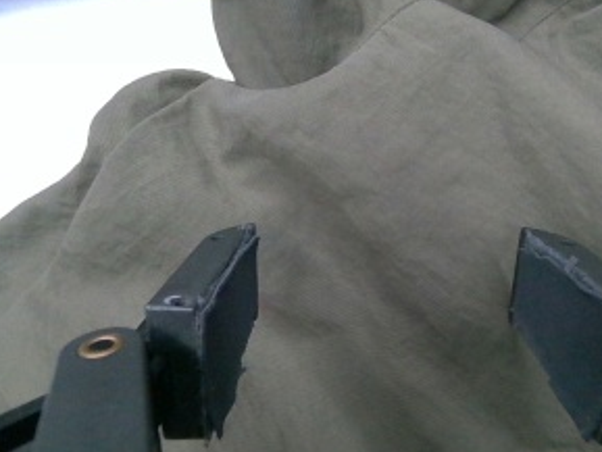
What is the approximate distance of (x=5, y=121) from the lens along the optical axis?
0.212 meters

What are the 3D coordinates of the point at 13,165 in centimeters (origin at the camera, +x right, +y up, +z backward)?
(-11.8, 2.5, -19.7)

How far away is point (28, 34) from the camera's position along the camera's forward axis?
0.799 feet

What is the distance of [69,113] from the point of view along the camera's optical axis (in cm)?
20.9

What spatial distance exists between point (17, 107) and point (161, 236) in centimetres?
14.0

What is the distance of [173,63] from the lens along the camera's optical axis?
21.7 centimetres

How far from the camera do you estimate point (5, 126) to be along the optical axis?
21.0 cm

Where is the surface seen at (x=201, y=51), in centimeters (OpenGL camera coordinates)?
(-4.7, 8.4, -22.0)

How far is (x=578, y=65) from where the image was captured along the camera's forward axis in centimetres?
16.6

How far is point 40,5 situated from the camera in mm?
257

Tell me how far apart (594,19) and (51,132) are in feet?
0.755

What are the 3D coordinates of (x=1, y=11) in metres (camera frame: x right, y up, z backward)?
(-0.161, 0.116, -0.258)

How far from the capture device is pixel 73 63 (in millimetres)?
227

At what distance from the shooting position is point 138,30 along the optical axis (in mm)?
235
